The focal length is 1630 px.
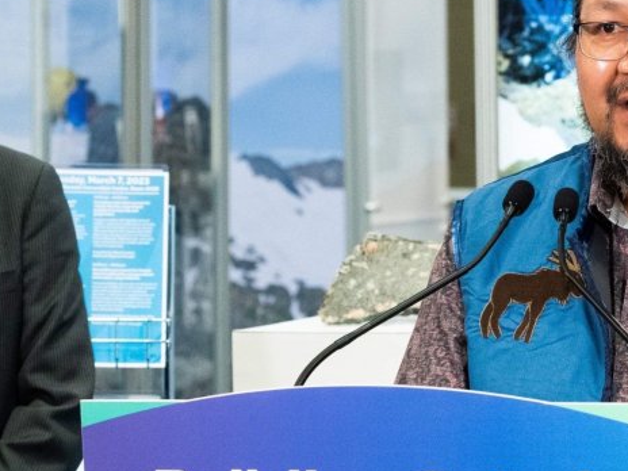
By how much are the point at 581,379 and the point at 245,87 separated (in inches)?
202

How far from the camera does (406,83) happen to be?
259 inches

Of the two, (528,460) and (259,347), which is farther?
(259,347)

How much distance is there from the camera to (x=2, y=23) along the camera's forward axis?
5918 mm

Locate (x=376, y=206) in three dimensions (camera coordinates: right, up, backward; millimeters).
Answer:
(254, 117, -6573)

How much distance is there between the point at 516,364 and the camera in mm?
1709

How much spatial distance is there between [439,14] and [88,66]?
140 cm

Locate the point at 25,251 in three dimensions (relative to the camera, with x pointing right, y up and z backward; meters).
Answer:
(-0.39, -0.02, -2.24)

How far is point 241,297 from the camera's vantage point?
6.73 metres

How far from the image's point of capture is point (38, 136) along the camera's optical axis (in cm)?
616

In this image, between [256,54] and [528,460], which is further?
[256,54]

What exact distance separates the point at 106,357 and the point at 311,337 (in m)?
0.47

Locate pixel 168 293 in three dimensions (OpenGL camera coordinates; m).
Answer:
(-0.33, -0.13, -3.69)

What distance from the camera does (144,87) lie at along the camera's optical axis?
257 inches

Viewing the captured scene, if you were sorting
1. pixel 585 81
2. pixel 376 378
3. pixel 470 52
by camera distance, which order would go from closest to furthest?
pixel 585 81, pixel 376 378, pixel 470 52

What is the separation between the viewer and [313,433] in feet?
3.92

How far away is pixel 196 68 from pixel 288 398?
548cm

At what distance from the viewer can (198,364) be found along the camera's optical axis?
668 cm

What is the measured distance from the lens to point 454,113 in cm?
613

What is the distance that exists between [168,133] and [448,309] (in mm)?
4789

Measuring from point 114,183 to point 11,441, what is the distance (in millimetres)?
1669

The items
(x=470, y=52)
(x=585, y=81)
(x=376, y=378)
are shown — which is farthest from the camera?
(x=470, y=52)

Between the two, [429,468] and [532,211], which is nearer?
[429,468]
